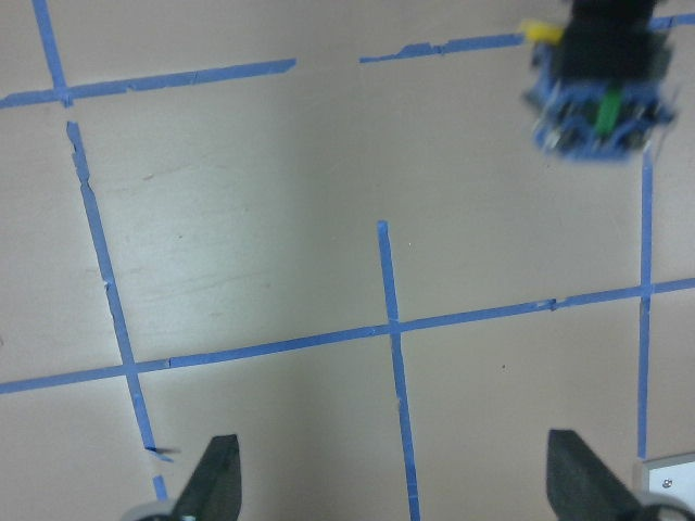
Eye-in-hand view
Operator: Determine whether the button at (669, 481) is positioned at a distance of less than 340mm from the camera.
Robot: No
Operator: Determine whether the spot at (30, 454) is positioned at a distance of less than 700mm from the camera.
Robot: Yes
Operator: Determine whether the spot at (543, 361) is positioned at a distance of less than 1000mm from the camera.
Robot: Yes
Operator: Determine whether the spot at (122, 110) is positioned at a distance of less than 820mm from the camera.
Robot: Yes
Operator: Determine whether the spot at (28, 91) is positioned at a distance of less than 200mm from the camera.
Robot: No
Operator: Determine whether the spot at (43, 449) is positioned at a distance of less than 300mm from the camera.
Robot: No
